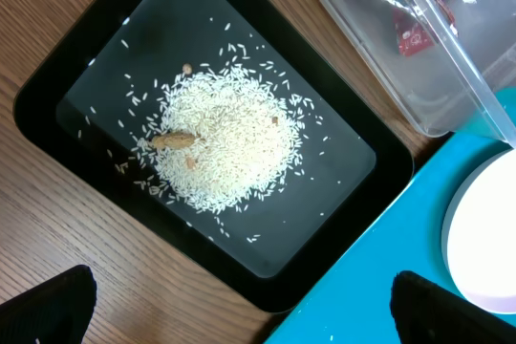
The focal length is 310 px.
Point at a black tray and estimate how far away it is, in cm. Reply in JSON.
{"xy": [272, 268], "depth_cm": 30.5}
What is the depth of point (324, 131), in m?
0.282
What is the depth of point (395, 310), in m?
0.094
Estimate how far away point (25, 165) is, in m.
0.255
